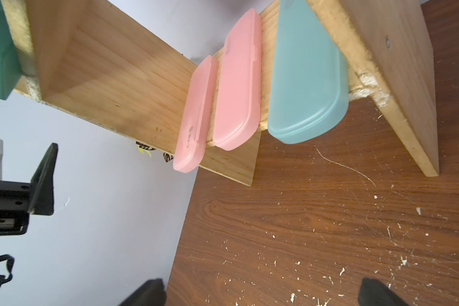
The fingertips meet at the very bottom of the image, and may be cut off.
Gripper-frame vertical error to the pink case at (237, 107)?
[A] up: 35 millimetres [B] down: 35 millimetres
A
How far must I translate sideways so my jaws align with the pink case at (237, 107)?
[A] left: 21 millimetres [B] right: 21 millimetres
A
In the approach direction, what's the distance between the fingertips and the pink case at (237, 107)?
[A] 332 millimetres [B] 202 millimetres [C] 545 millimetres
B
